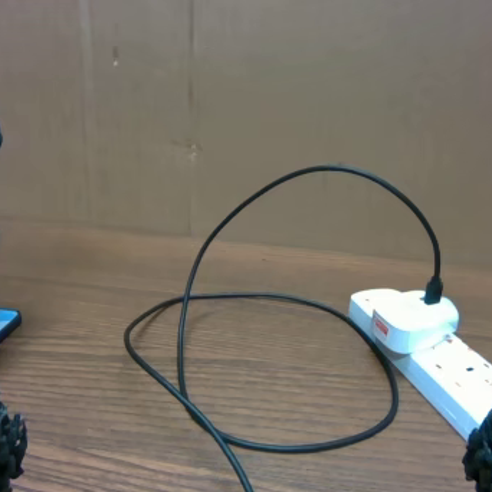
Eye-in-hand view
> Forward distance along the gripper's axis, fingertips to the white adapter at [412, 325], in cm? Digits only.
25.3
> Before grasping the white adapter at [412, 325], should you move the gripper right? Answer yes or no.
yes
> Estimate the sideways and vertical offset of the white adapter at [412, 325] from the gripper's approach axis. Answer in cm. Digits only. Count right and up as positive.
12.6, -13.8
